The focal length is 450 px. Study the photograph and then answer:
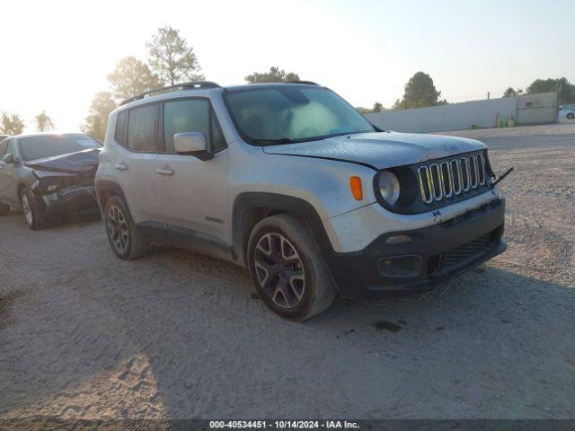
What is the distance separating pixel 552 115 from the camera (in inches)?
1620

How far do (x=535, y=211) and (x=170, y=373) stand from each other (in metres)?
5.33

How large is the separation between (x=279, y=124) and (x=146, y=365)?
2.17 metres

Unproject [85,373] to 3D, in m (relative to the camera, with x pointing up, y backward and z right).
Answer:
(-1.06, -3.01, -1.34)

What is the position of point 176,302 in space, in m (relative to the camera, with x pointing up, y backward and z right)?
(-0.79, -4.11, -1.01)

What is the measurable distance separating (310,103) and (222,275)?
195 cm

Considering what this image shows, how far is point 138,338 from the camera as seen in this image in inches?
136

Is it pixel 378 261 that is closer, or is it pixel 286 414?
pixel 286 414

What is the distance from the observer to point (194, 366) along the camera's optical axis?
3.00m

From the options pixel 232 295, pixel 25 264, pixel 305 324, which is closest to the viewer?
pixel 305 324

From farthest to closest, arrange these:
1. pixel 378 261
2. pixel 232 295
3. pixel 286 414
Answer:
pixel 232 295 → pixel 378 261 → pixel 286 414

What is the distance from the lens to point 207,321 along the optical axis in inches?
144

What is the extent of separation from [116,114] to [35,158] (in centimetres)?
358

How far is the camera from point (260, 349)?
3.14 metres

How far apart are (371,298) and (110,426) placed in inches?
68.3

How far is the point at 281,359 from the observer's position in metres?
2.99

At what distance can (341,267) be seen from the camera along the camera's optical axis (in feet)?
9.86

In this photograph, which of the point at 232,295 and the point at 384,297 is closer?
the point at 384,297

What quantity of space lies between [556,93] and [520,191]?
39.9m

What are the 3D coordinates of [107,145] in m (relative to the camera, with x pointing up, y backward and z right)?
(0.86, -5.52, -2.20)

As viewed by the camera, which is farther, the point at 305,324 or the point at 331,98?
the point at 331,98

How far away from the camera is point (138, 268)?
5156 mm

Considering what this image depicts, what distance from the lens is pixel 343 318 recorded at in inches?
138
